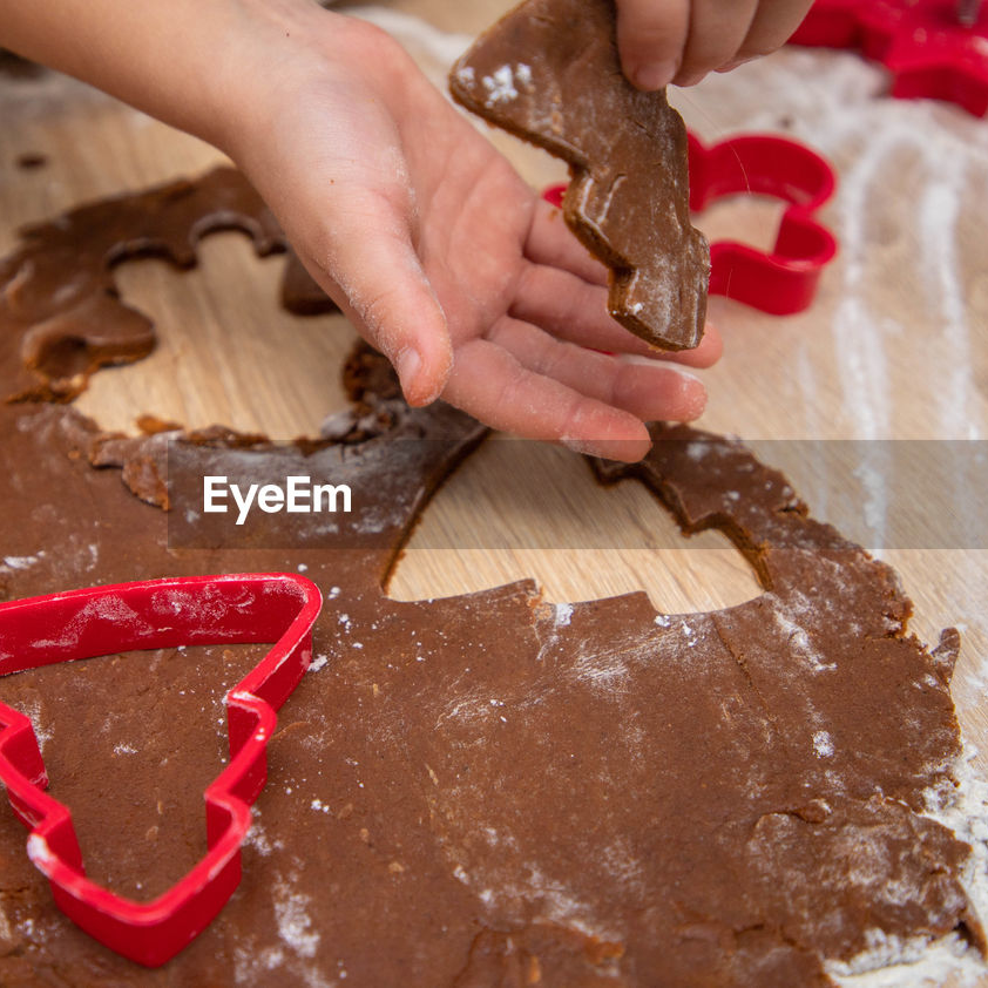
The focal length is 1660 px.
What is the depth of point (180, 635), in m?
0.35
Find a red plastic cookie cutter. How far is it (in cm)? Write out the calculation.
Position in the image: (114, 634)
Endpoints: (123, 955), (135, 583)
Apparent size = √((135 - 123)² + (955 - 583)²) = 372 px
Physical size ≈ 7.5 cm
Distance = focal length × physical size / apparent size = 1660 × 7.5 / 372 = 33.5 cm
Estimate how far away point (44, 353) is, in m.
0.42
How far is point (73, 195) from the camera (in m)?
0.47
